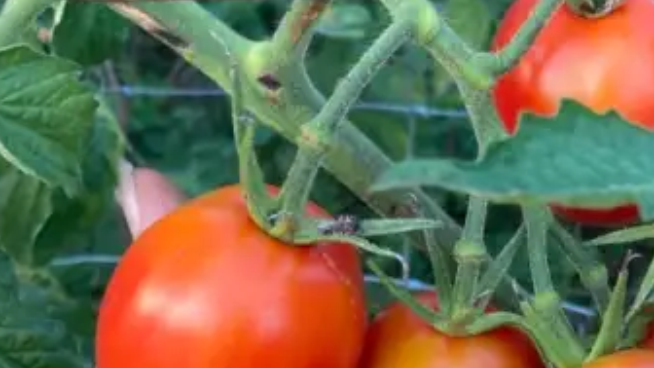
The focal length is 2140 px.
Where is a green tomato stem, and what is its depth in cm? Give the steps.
Location: (331, 123)
Opposite edges: (271, 228), (396, 18)
Size in the image = sqrt((396 - 271)^2 + (228 - 18)^2) = 244 px
Actual size ≈ 4.9 cm
Depth = focal length * actual size / size in the image = 2140 * 4.9 / 244 = 43.0 cm
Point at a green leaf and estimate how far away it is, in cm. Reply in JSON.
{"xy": [571, 166], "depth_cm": 35.5}
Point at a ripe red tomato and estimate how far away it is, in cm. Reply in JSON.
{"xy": [228, 337], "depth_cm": 43.8}
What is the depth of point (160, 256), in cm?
44.6
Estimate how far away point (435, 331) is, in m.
0.457
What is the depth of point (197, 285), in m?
0.439
